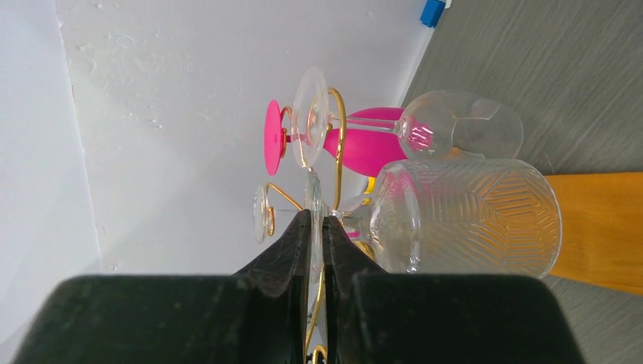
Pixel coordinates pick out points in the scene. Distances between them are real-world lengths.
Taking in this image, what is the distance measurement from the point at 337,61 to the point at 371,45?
68 mm

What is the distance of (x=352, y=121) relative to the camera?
348mm

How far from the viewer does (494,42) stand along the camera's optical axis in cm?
48.2

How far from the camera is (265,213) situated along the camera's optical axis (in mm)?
373

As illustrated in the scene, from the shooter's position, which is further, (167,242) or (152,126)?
(167,242)

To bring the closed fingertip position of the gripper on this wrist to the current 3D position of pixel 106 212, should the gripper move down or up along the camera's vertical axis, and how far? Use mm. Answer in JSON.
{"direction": "down", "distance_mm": 43}

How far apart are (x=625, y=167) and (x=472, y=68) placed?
25.6 centimetres

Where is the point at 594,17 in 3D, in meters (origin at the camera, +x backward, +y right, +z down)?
(-0.366, 0.305, -0.187)

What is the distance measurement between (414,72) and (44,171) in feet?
2.28

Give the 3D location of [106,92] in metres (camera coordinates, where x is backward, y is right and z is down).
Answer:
(-0.513, -0.343, -0.144)

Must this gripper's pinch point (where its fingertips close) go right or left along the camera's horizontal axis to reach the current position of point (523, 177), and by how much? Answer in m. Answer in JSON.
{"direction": "right", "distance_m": 0.108}

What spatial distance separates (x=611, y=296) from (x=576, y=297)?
0.04 metres

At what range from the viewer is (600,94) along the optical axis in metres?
0.36

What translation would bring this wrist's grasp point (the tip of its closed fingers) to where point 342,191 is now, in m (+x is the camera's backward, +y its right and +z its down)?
(-0.672, 0.050, 0.004)

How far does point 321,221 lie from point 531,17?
0.47 meters

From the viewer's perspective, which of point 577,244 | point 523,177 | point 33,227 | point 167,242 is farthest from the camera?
point 167,242

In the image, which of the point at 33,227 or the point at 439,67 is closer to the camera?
the point at 439,67

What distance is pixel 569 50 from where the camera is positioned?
1.275 feet

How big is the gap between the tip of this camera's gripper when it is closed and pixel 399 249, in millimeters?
47

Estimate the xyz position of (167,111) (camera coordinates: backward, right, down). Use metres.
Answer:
(-0.563, -0.270, -0.123)

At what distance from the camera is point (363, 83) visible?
0.65m

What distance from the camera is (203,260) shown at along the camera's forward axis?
32.54 inches

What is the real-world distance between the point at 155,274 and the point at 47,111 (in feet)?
1.47

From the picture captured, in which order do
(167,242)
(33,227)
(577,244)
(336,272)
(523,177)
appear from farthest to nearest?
(167,242) > (33,227) > (577,244) > (523,177) > (336,272)

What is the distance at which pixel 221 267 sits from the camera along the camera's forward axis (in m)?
0.86

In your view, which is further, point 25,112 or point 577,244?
point 25,112

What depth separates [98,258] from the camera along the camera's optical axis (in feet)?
2.35
